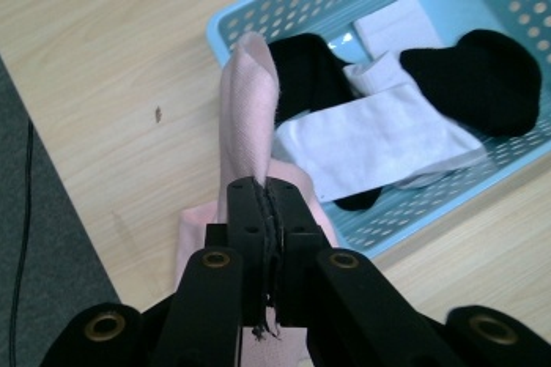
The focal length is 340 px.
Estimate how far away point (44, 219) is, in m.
0.961
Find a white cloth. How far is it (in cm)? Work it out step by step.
Pixel: (395, 29)
Edges: (367, 49), (429, 19)
Apparent span = √((429 − 367)² + (49 − 19)²) = 69 px
Actual span ≈ 7.0 cm
Distance = focal length × actual span / apparent span = 340 × 7.0 / 69 = 34.5 cm
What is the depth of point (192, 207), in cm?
32.4
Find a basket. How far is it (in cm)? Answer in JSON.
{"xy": [372, 229], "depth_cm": 27.7}
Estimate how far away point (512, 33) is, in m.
0.332
